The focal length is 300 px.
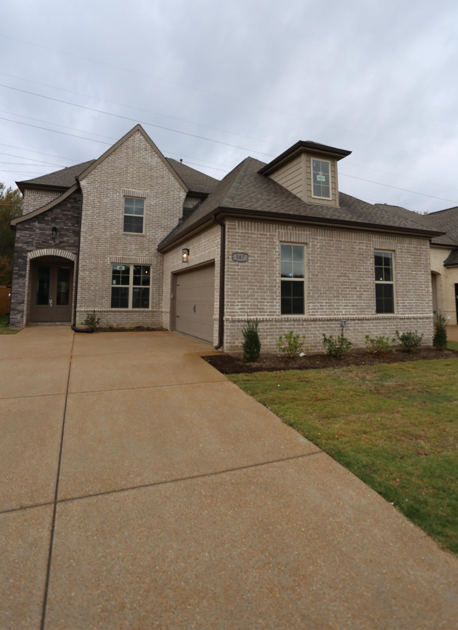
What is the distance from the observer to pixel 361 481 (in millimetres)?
2543

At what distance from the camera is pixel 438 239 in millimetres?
17484

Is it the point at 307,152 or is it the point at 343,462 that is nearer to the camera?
the point at 343,462

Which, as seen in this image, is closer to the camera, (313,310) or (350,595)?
(350,595)

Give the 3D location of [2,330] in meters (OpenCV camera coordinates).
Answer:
(-8.30, 0.57, 11.05)

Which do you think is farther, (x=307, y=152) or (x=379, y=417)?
(x=307, y=152)

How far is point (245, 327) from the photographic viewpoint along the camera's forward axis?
25.0 feet

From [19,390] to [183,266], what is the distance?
22.4 ft

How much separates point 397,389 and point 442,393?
683 millimetres

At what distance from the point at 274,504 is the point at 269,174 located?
34.8 feet

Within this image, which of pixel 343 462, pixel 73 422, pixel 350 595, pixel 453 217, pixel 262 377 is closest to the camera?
pixel 350 595

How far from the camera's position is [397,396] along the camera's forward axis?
4746mm

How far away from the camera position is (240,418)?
3.83 meters

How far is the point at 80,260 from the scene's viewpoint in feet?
40.7

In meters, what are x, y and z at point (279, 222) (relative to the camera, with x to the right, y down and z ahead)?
(1.35, -2.48, 8.08)

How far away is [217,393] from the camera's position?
478cm

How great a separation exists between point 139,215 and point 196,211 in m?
2.88

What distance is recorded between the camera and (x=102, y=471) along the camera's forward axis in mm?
2633

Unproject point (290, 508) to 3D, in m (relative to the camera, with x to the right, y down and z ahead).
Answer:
(0.45, 1.41, 2.20)

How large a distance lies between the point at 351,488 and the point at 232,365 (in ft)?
13.8

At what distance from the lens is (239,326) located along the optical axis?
7.62 meters

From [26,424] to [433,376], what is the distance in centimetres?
707

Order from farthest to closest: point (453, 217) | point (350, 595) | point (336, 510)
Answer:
point (453, 217) → point (336, 510) → point (350, 595)
